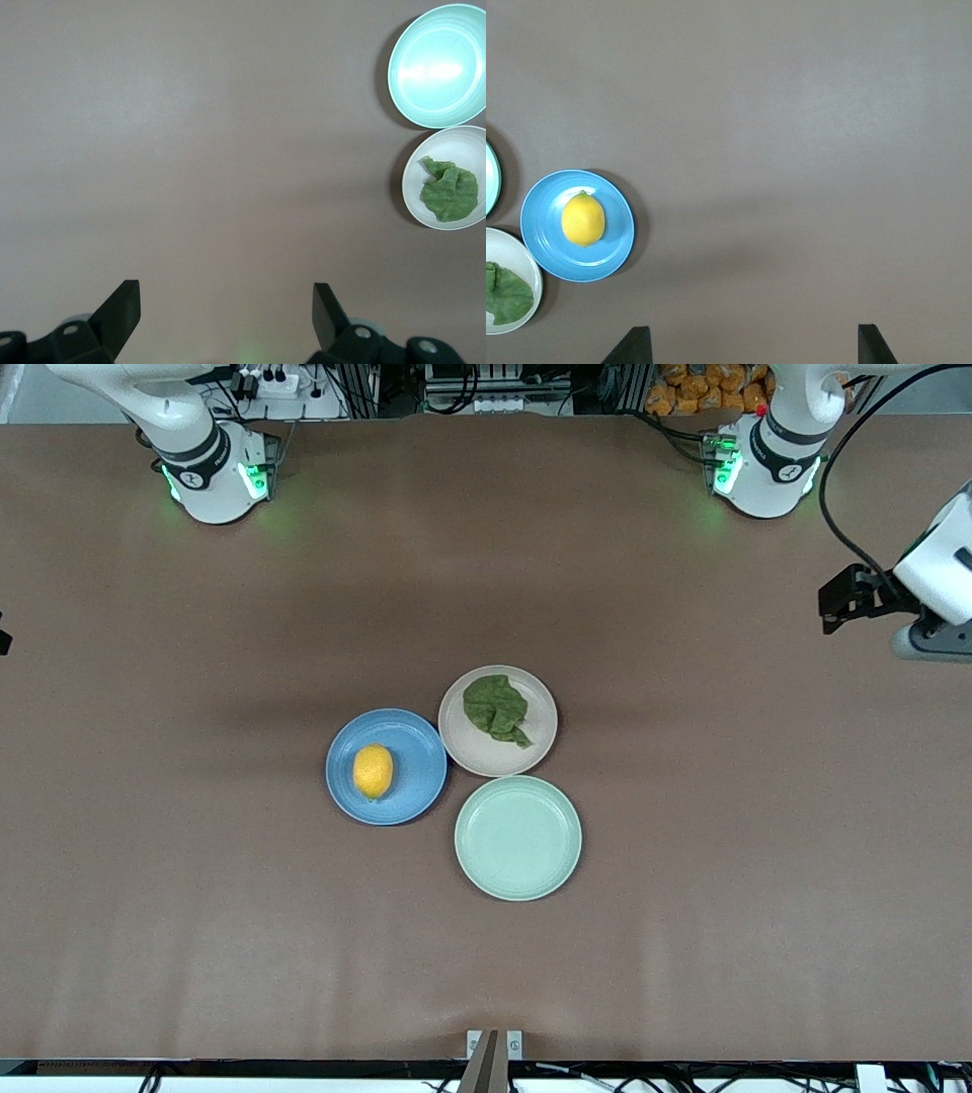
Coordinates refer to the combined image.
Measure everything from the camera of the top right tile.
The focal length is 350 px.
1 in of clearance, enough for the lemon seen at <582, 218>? No
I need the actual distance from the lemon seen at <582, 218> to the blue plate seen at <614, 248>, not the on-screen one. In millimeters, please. About 84 mm
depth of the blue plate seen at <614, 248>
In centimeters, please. About 61.8 cm
